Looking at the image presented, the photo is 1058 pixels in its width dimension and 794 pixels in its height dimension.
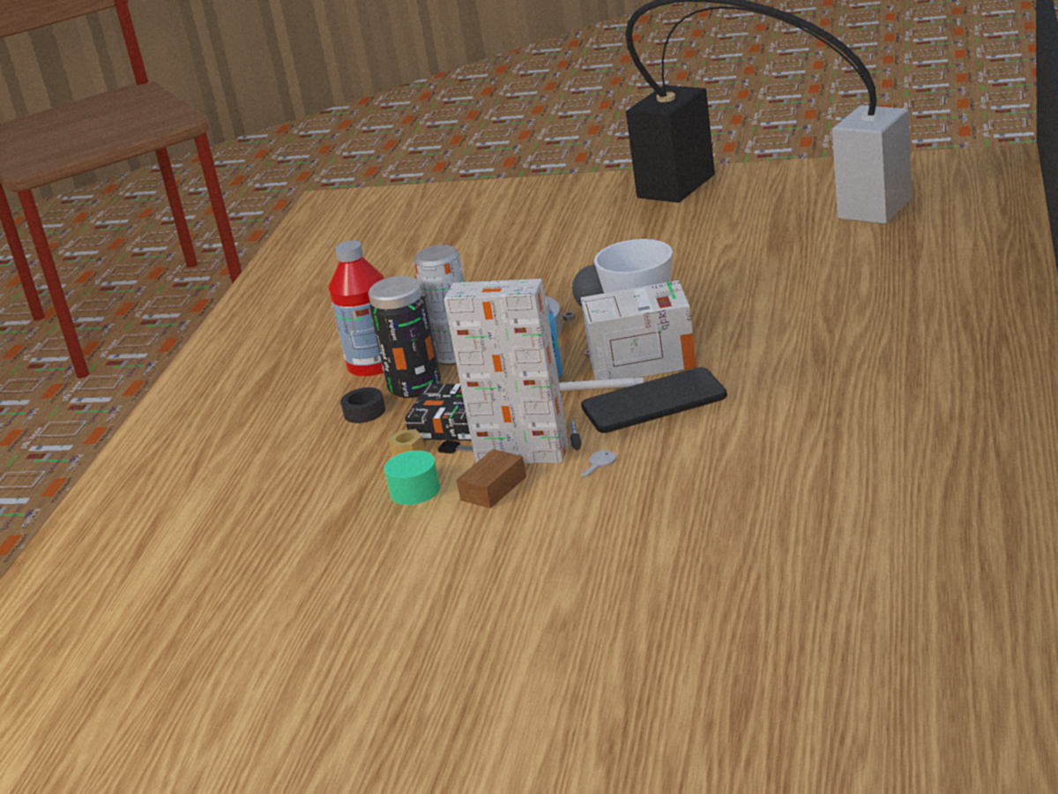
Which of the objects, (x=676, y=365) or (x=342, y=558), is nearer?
(x=342, y=558)

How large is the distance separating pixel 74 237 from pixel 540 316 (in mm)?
2912

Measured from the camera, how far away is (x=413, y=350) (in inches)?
73.23

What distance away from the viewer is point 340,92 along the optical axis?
16.058 ft

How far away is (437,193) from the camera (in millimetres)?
2431

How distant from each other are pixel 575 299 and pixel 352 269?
27.7 centimetres

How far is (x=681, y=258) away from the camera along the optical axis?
6.929 feet

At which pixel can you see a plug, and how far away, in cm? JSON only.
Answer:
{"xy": [575, 437], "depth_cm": 174.1}

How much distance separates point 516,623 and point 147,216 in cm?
308.7

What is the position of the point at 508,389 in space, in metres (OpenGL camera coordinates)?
(-0.021, 0.008, -1.689)

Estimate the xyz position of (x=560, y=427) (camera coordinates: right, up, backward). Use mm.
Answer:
(32, -31, -1715)

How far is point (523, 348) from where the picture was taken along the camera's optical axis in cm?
166.1

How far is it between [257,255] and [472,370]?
740 mm

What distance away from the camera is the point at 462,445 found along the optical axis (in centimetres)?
177.7

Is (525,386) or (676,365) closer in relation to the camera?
(525,386)

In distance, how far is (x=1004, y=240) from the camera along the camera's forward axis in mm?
2017

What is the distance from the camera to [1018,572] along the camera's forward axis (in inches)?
56.97

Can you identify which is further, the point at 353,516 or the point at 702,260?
the point at 702,260
